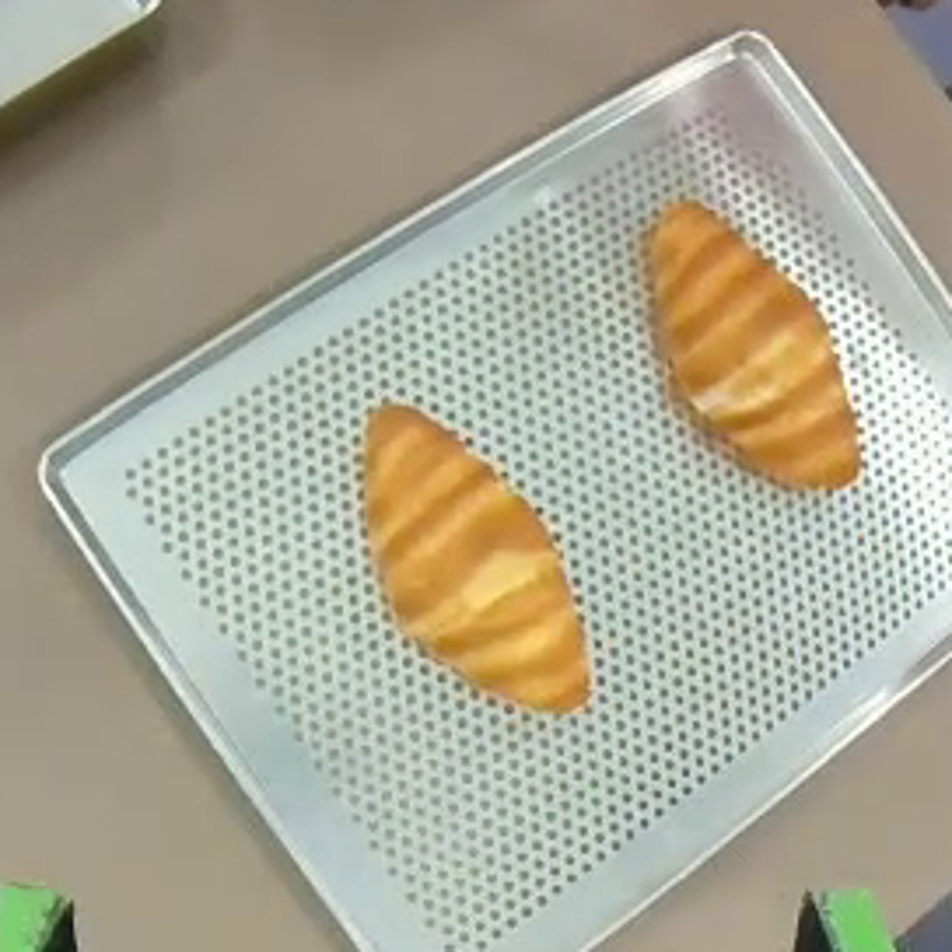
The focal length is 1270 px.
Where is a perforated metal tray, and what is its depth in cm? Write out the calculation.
Pixel: (481, 838)
Endpoints: (388, 233), (769, 804)
Apparent size = sqrt((769 - 388)**2 + (804 - 233)**2) = 686 px
Physical size ~ 30.8 cm
Distance from the camera = focal length * physical size / apparent size = 1270 * 30.8 / 686 = 57.0 cm
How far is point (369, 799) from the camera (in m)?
0.53
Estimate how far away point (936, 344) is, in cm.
59.0
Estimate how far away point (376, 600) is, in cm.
53.8
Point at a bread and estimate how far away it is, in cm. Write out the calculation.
Pixel: (463, 551)
Endpoints: (416, 410), (514, 702)
Apparent size = sqrt((514 - 416)**2 + (702 - 410)**2) = 308 px
Physical size ~ 12.6 cm
Distance from the camera = focal length * physical size / apparent size = 1270 * 12.6 / 308 = 52.0 cm
